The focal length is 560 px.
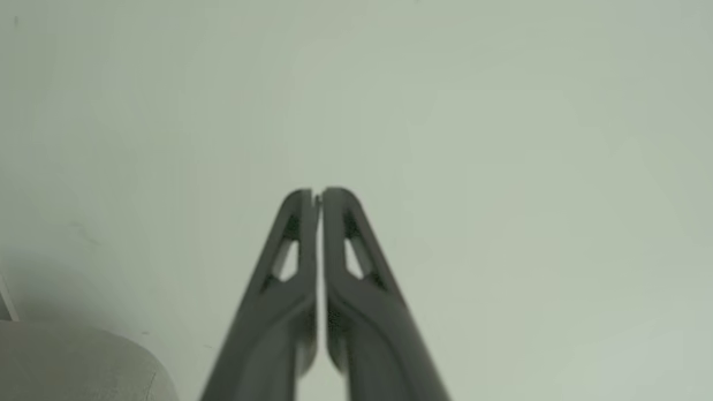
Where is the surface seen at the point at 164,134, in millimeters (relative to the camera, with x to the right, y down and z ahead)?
(-226, -78, 641)

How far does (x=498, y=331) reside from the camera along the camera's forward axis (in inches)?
34.58

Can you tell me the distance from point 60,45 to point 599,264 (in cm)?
73.6

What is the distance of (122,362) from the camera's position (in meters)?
0.65

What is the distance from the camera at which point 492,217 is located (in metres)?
0.75

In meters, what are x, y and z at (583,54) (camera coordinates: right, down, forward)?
(0.245, -0.159, 0.621)

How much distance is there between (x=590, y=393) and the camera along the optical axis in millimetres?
981

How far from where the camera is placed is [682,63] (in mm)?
633

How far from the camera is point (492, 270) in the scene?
0.80 meters

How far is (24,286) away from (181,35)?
45.8 centimetres

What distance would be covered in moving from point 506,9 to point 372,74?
153 mm

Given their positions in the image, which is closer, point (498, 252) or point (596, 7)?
point (596, 7)

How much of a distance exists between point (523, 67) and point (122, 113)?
1.488 feet

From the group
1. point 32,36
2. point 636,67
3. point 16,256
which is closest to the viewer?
point 32,36

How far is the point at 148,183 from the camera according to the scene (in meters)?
0.68

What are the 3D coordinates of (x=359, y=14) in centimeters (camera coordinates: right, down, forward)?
(0.4, -19.4, 57.6)

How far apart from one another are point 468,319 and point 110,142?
1.839ft

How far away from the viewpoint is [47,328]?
0.66 metres

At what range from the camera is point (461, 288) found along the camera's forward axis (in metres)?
0.82

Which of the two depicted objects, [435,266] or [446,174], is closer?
[446,174]

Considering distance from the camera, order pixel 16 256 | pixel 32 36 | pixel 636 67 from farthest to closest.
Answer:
pixel 16 256
pixel 636 67
pixel 32 36

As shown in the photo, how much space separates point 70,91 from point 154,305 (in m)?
0.35

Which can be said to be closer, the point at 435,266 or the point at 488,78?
the point at 488,78
